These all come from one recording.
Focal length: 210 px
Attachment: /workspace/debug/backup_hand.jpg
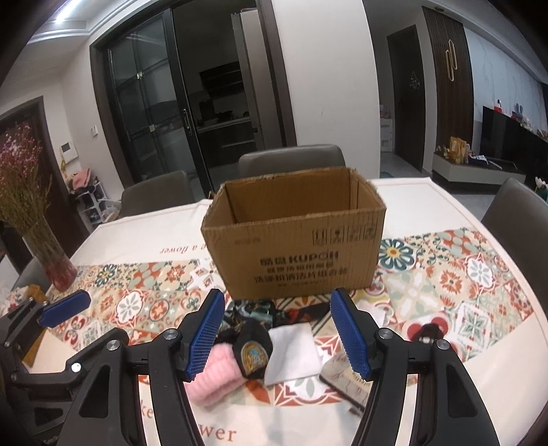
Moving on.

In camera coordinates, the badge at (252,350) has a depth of 21.8 cm.
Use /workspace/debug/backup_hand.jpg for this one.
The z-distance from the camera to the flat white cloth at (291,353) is 24.8 cm.
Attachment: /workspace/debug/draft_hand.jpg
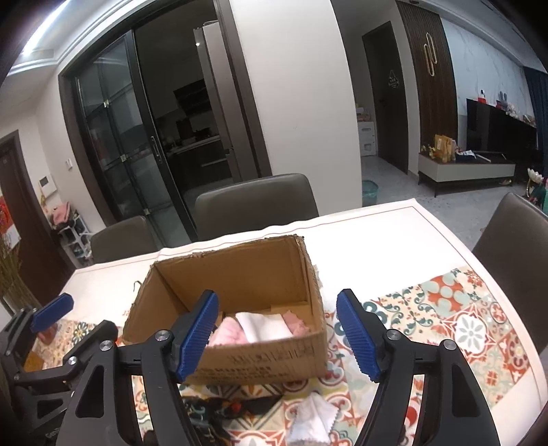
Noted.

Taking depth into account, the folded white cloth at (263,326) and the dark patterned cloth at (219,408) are 14.0 cm apart.
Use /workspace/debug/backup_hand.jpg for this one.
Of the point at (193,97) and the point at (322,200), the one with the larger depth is the point at (193,97).
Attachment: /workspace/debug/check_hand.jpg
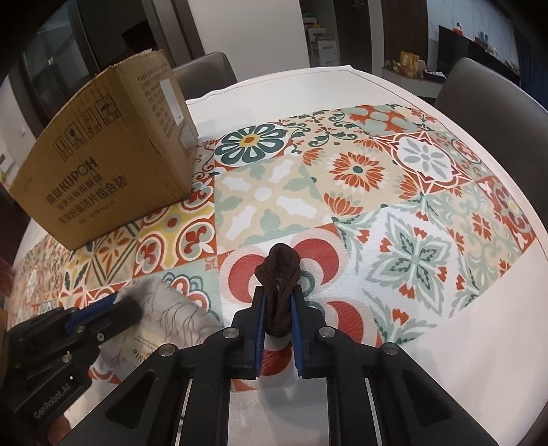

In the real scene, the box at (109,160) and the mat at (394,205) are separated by 24.6 cm, point to point.
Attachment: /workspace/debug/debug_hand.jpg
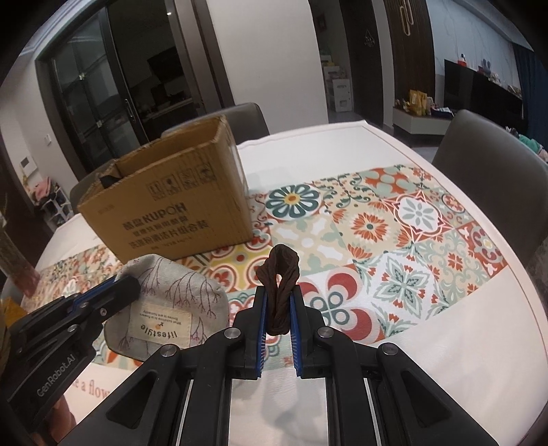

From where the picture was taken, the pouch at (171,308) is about 13.6 cm away.
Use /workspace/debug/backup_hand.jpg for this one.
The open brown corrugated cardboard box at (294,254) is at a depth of 26.7 cm.
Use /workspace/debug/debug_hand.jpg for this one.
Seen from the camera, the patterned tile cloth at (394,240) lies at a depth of 25.0 cm.
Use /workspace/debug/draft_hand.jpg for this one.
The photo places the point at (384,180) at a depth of 233.0 cm.
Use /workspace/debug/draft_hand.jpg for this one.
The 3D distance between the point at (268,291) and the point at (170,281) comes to 16.3 cm.
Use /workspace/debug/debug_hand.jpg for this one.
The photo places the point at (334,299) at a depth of 21.5 cm.
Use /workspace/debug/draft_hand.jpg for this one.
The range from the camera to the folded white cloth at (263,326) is 28.3 cm.
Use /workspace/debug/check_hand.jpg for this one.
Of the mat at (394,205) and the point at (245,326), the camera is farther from the mat at (394,205).
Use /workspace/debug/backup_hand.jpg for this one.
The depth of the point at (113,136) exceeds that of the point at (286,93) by 17.7 cm.
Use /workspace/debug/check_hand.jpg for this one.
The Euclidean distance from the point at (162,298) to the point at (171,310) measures 1.2 cm.
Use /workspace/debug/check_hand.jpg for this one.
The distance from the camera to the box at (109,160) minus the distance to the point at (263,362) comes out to 2.3 cm.
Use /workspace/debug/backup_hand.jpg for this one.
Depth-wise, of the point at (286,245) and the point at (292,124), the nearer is the point at (286,245).
